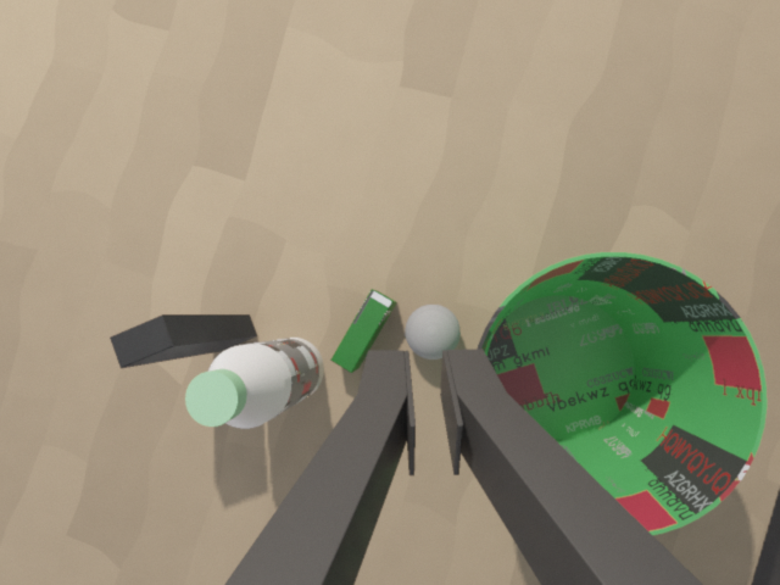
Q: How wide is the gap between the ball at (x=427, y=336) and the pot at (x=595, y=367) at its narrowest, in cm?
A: 2.0 centimeters
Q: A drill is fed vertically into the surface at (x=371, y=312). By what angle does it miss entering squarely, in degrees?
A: 0°
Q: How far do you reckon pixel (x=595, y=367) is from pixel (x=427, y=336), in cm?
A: 13.8 centimeters
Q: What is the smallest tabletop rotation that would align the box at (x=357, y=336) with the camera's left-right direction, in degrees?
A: 60°
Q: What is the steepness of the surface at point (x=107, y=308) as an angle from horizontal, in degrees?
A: 0°
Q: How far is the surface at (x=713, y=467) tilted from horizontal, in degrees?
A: 83°
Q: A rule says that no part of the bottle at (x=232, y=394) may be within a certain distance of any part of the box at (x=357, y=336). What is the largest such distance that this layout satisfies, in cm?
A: 1.5 centimeters
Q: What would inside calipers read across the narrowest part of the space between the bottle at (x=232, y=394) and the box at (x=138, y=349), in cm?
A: 1.5 centimeters
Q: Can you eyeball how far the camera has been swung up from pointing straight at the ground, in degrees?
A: 7°
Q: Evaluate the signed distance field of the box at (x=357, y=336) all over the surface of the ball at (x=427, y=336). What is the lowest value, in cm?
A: 1.6 centimeters
